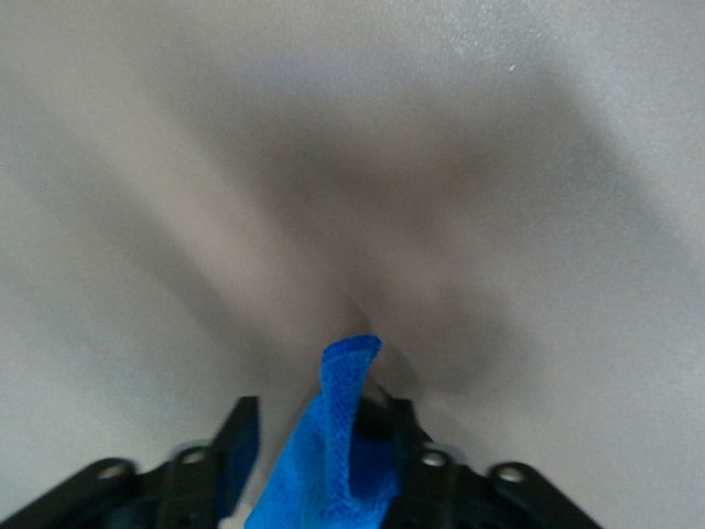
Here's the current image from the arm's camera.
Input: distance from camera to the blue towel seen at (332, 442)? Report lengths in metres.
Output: Close to 0.136 metres.
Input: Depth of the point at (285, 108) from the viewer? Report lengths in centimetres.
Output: 14.1 centimetres.
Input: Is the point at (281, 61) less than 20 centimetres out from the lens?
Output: Yes.
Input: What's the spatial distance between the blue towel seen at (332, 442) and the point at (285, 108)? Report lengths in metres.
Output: Close to 0.110 metres.
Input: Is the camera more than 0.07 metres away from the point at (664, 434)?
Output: Yes.
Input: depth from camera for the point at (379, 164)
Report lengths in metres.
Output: Depth: 0.141 metres.
